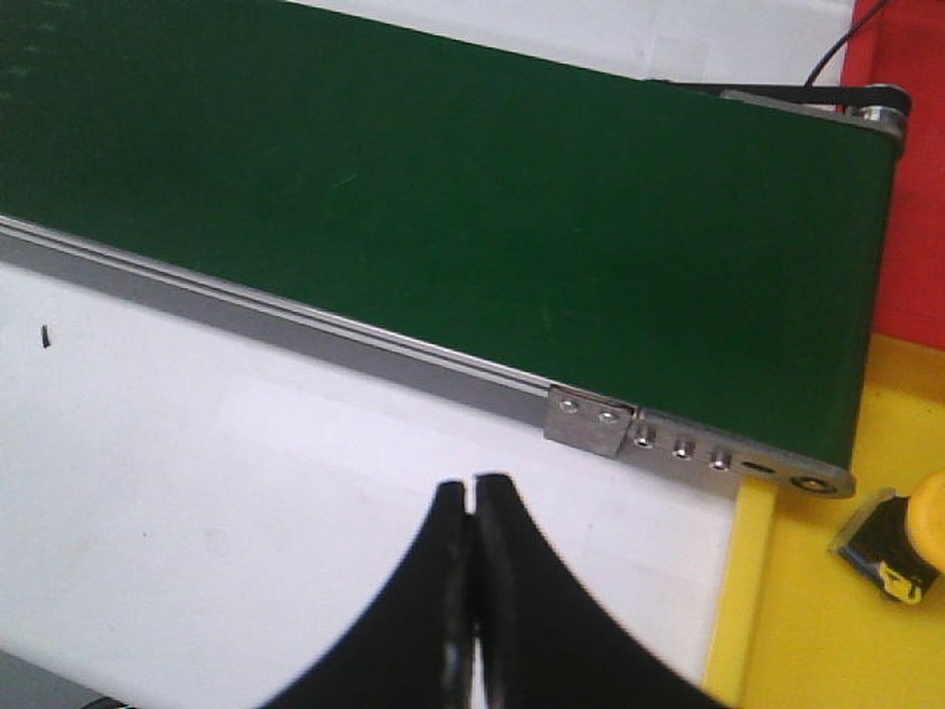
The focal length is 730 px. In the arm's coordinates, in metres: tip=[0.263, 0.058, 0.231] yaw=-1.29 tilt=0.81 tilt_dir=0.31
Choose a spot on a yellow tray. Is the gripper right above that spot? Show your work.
Yellow tray: pixel (808, 635)
Going straight down, the gripper lands at: (503, 620)
Offset right in the picture ≈ 0.123 m
Offset up in the picture ≈ -0.002 m
Picture right, in the arm's axes = (cos(yaw), sin(yaw)) = (cos(-1.29), sin(-1.29)) = (0.277, -0.961)
Picture up, in the arm's axes = (-sin(yaw), cos(yaw)) = (0.961, 0.277)
Move = offset right × picture right + offset up × picture up = 0.123 × (0.277, -0.961) + (-0.002) × (0.961, 0.277) = (0.032, -0.119) m
Target = tip + move = (0.263, 0.058) + (0.032, -0.119) = (0.295, -0.061) m
Distance to move = √(0.032² + (-0.119)²) = 0.123 m
Lined up (within 0.02 m)? 0.123 ≥ 0.02, so no
